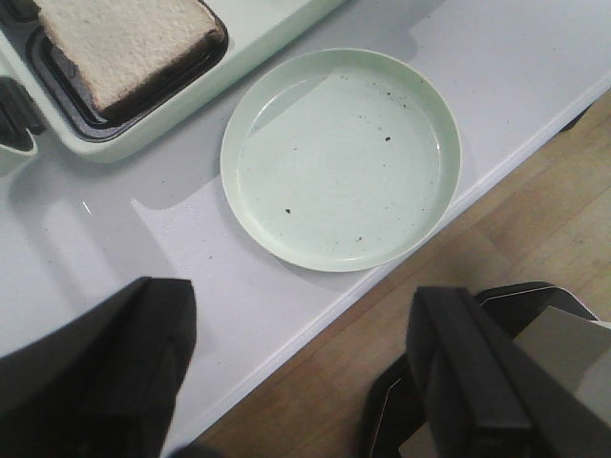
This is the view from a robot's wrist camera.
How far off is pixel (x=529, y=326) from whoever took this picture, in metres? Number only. 0.889
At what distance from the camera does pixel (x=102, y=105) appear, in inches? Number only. 13.3
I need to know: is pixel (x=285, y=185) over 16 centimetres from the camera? yes
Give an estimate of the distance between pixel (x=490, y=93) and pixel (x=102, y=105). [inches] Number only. 11.8
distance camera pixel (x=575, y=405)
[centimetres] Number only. 7.3
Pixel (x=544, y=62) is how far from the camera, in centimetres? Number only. 38.7
